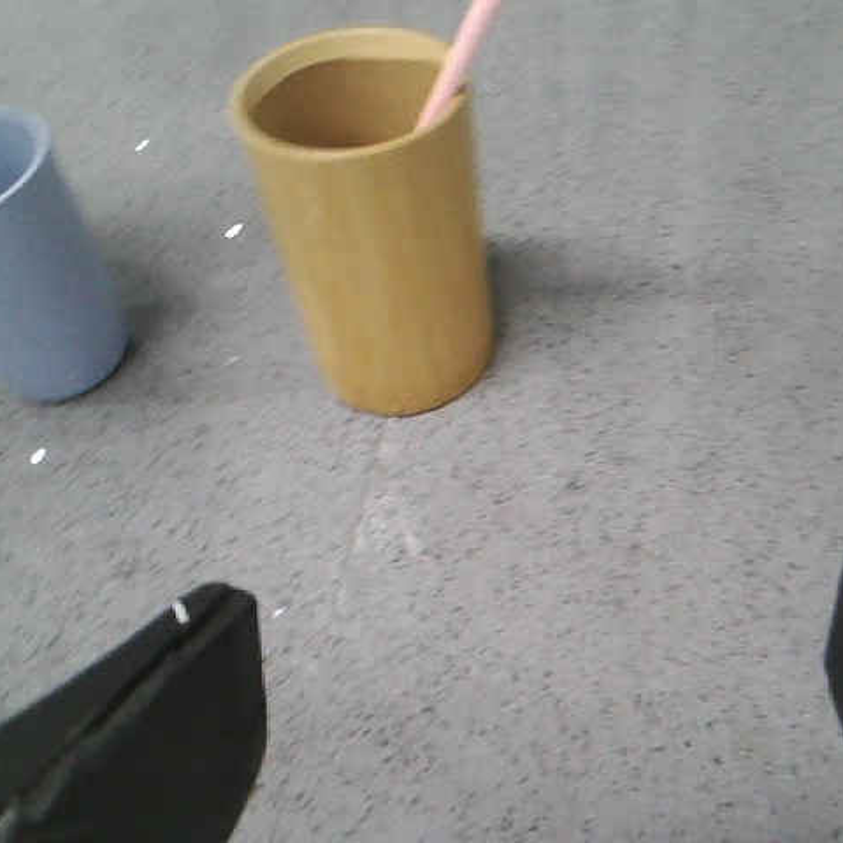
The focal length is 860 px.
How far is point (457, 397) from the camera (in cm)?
37.7
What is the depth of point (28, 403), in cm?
39.4
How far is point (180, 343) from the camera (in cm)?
41.1
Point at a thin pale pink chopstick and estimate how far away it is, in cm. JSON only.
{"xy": [452, 62], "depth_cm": 28.4}
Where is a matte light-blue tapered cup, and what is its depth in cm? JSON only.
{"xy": [46, 332], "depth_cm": 35.7}
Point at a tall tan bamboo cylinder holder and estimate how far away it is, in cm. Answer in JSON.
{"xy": [371, 197], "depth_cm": 28.5}
